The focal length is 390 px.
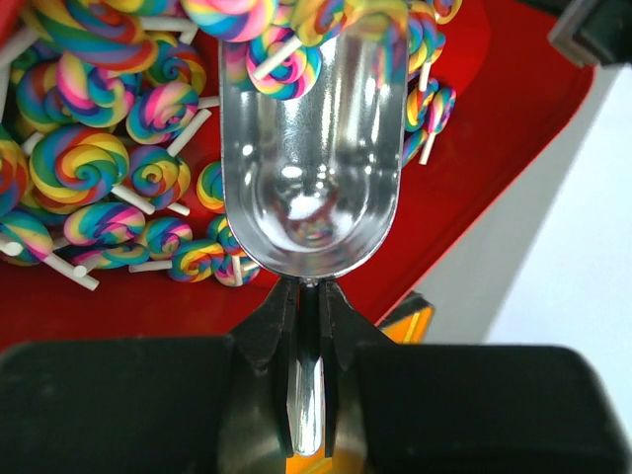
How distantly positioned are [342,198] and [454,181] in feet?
0.333

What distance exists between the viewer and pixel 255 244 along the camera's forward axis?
120mm

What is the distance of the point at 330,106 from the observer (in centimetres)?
11.5

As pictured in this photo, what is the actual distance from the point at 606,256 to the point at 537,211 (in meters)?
0.114

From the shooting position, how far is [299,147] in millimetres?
119

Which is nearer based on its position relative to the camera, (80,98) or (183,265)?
(80,98)

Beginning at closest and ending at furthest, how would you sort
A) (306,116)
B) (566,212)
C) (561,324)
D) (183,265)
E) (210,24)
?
(210,24), (306,116), (183,265), (566,212), (561,324)

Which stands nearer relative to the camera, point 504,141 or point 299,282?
point 299,282

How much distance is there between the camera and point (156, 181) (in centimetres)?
15.0

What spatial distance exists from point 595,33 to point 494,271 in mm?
443

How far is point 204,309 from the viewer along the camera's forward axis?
0.191m

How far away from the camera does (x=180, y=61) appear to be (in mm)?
131

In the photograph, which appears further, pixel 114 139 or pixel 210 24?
pixel 114 139

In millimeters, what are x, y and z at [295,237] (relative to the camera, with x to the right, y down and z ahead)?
(-7, 0, 122)

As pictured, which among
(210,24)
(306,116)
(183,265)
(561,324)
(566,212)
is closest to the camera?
(210,24)

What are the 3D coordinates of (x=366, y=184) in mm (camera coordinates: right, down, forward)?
(16, -17, 123)

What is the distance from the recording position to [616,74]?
393mm

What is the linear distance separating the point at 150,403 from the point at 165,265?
0.154 meters

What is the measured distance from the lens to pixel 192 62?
0.133m

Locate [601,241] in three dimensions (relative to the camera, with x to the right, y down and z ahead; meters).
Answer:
(0.353, 0.006, 0.475)

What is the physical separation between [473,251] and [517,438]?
0.391m

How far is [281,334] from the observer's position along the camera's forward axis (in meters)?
0.086

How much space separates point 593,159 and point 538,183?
114mm
